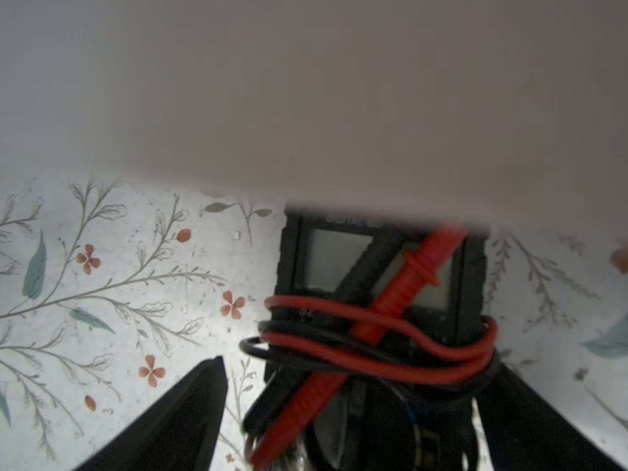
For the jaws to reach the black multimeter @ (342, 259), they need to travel 0.2 inches left, 1.5 inches up and 0.3 inches forward.
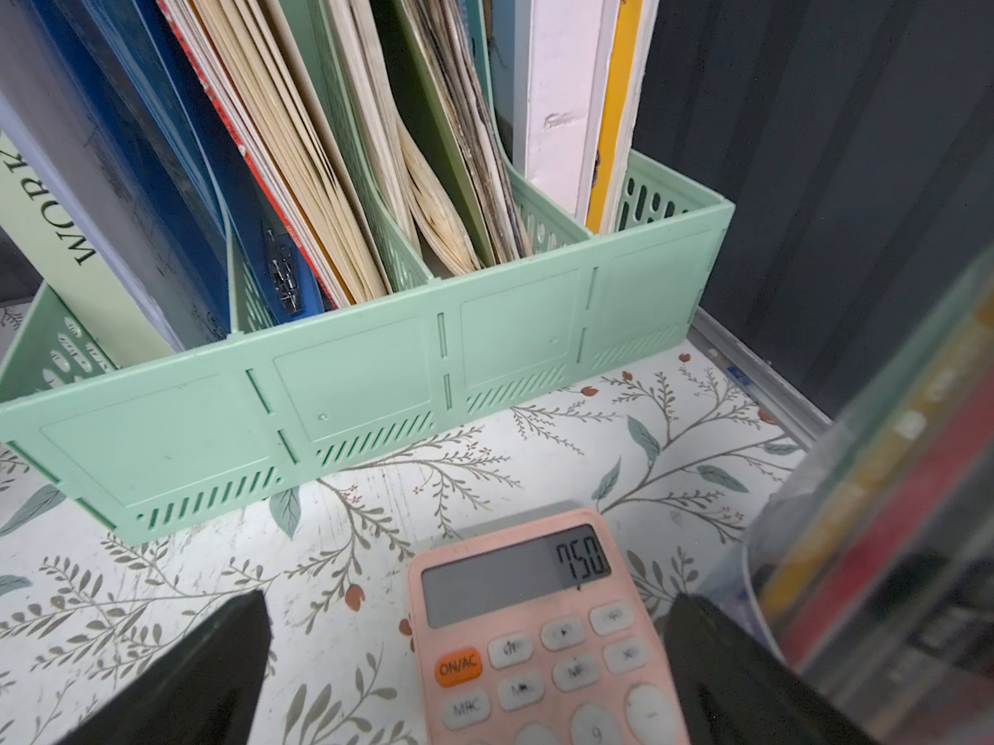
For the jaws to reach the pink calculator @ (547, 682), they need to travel 1.1 inches right, 3.0 inches down and 1.2 inches forward.
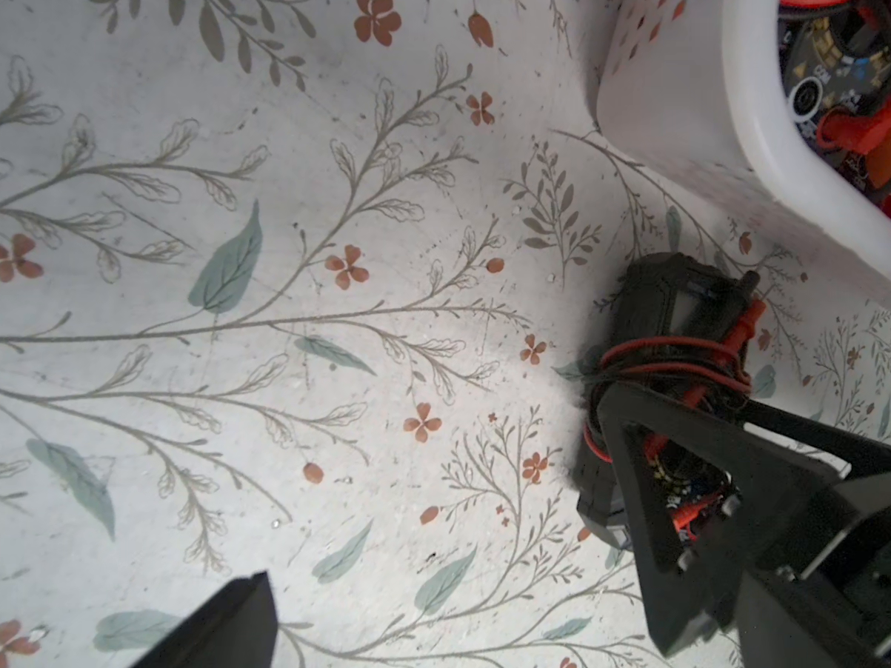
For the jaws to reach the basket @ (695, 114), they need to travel 2.2 inches right, 2.9 inches up and 3.5 inches forward.
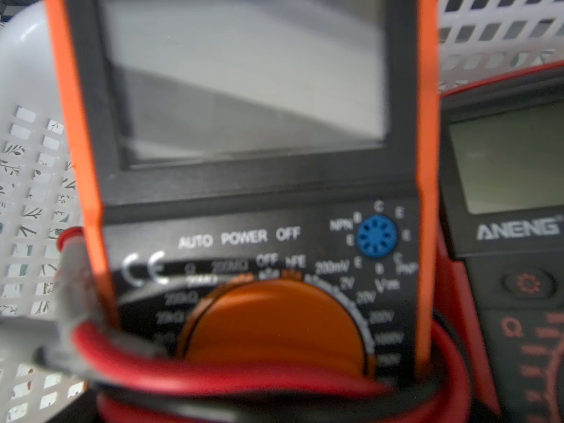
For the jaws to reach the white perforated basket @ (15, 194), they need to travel 6.4 inches left, 1.2 inches up and 2.7 inches forward.
